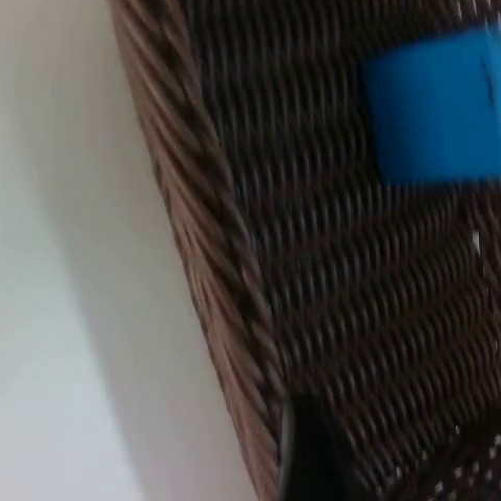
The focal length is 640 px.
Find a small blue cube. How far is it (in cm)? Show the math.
Pixel: (433, 90)
Endpoints: (432, 40), (438, 181)
Size in the image = √((438 − 432)² + (181 − 40)²) = 141 px
Real size ≈ 4.9 cm
Depth = focal length × real size / size in the image = 640 × 4.9 / 141 = 22.2 cm
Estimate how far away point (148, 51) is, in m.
0.165
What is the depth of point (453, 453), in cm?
11.7
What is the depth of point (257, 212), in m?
0.239
